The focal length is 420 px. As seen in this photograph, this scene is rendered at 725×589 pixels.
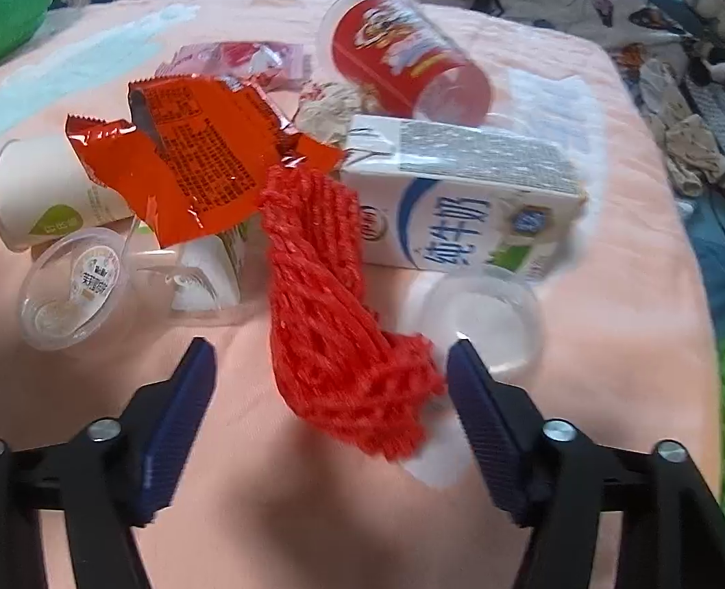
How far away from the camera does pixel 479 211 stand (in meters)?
0.175

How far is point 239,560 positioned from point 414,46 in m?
0.263

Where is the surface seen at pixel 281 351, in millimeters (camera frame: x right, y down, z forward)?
(-27, 20, 141)

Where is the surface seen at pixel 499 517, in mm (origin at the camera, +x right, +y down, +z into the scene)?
(56, 91, 147)

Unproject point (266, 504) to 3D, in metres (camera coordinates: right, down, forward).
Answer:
(-0.035, 0.083, 0.147)

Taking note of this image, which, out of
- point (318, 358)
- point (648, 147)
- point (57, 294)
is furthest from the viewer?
point (648, 147)

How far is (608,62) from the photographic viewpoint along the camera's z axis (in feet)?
1.278

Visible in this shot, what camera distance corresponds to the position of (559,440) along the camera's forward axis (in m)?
0.077

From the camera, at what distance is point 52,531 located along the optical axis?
123mm

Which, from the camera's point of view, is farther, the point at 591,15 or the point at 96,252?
the point at 591,15

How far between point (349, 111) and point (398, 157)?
74 millimetres

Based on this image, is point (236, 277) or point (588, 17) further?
point (588, 17)

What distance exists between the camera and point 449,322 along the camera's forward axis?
0.198 metres

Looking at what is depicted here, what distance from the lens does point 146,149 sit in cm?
15.0

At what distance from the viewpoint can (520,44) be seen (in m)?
0.395

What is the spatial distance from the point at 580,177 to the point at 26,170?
1.162ft

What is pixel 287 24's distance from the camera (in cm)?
39.2

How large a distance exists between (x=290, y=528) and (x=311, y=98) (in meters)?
0.219

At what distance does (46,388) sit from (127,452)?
0.138 metres

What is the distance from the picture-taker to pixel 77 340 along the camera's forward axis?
0.471ft

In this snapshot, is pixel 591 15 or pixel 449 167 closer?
pixel 449 167

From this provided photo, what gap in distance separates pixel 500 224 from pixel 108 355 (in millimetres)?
192

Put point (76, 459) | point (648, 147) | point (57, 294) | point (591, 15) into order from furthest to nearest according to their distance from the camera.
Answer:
point (591, 15) → point (648, 147) → point (57, 294) → point (76, 459)
